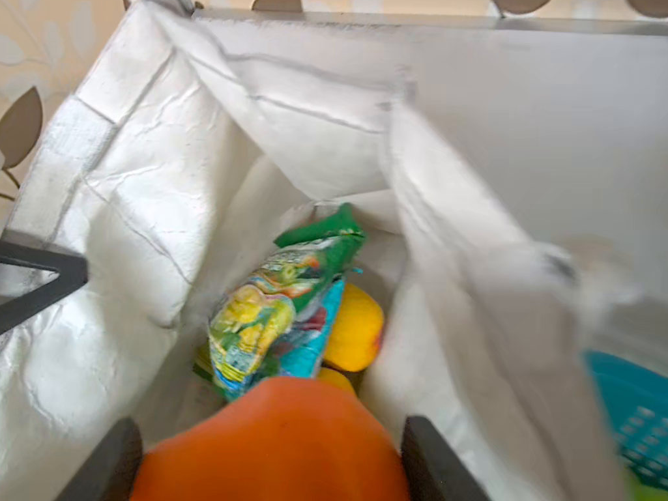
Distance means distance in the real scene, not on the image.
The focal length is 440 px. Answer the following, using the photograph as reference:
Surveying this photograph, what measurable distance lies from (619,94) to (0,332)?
0.54 meters

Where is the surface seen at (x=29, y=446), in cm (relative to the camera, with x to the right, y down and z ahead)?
(-16.5, 9.8, 22.9)

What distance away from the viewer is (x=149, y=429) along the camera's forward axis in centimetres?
34.5

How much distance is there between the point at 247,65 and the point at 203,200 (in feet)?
0.38

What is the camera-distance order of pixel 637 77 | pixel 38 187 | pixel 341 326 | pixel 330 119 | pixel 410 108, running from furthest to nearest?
pixel 637 77 → pixel 341 326 → pixel 38 187 → pixel 330 119 → pixel 410 108

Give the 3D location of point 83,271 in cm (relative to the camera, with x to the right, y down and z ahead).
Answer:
(-15.1, 1.2, 24.9)

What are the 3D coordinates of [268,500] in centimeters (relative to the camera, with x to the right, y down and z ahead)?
(-1.2, 3.9, 7.8)

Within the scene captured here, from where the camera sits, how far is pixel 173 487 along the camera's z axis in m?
0.08

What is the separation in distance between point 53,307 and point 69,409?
2.19 inches

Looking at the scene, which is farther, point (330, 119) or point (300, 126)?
point (300, 126)

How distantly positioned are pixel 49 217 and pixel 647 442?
380mm

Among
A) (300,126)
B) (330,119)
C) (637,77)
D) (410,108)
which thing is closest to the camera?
(410,108)

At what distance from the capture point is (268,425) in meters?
0.09

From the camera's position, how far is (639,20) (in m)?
0.49

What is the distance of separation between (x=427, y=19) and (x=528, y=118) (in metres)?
0.20

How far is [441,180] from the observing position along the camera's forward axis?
0.17 m

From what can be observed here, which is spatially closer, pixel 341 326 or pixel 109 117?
pixel 109 117

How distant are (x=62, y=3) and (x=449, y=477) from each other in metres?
0.70

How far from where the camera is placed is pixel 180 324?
35.5cm

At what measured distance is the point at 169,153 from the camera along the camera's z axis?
0.865ft

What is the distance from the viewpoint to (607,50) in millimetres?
467

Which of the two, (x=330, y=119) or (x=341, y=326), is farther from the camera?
(x=341, y=326)

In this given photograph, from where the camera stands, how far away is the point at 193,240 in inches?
11.98
